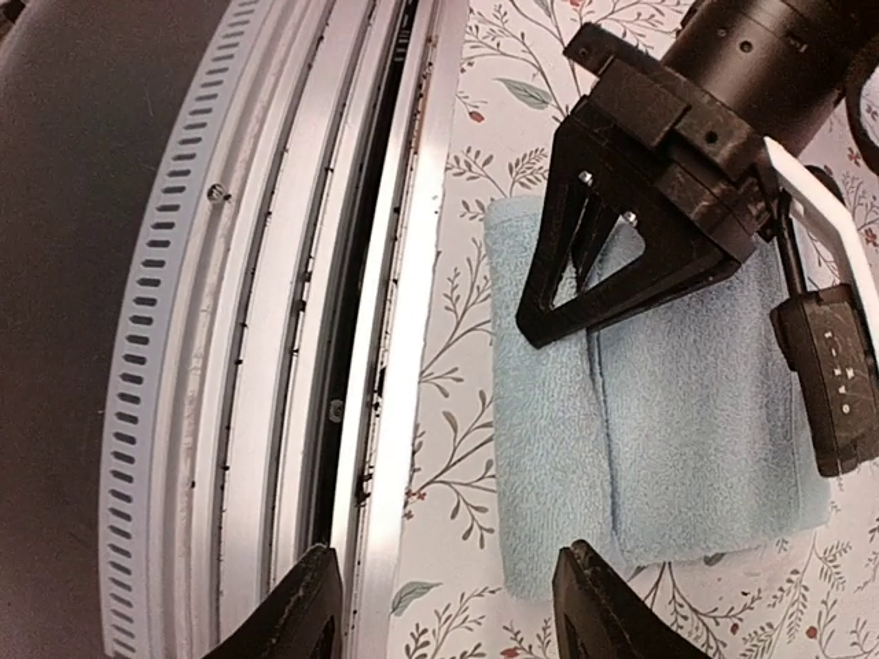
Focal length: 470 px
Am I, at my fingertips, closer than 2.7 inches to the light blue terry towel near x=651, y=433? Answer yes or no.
No.
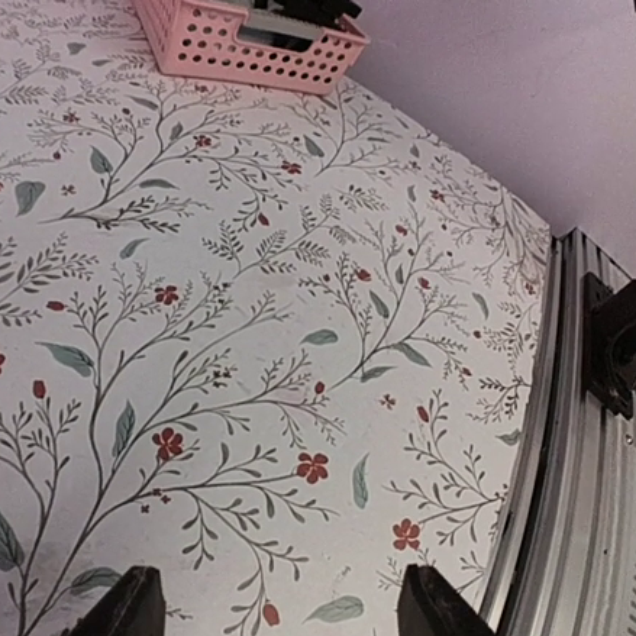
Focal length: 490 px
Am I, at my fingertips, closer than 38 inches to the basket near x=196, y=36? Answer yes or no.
Yes.
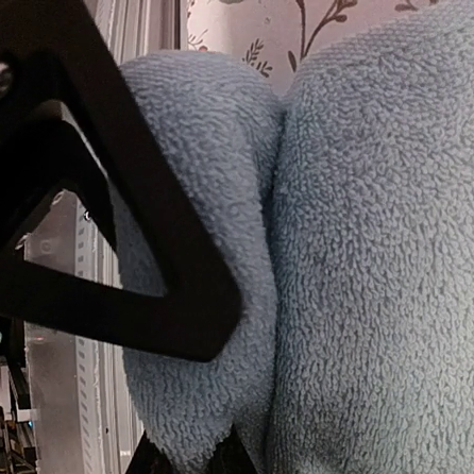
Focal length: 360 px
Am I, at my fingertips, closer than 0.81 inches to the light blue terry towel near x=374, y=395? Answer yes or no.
No.
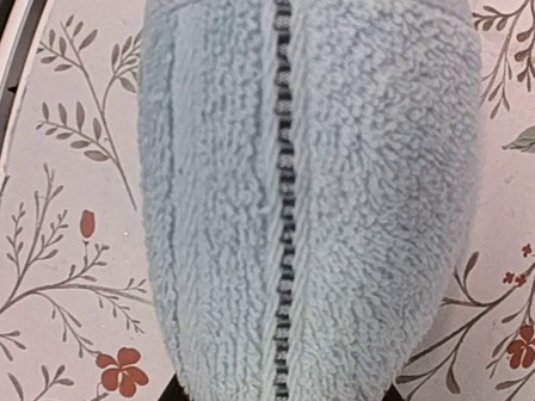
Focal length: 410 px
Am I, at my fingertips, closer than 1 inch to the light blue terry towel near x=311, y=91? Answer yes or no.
No.
